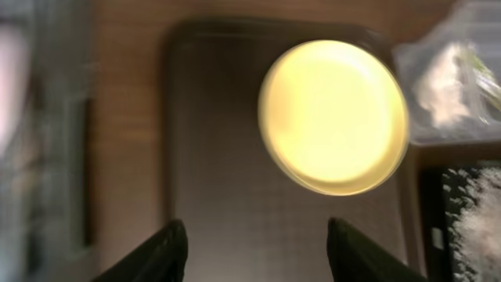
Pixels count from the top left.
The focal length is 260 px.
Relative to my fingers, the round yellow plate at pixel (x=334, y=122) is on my right.
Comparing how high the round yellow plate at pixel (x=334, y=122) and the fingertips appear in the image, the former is higher.
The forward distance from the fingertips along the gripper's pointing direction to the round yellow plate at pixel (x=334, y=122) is 220 millimetres.
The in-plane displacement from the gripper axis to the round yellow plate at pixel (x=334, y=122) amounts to 101 millimetres to the right and 44 millimetres down.
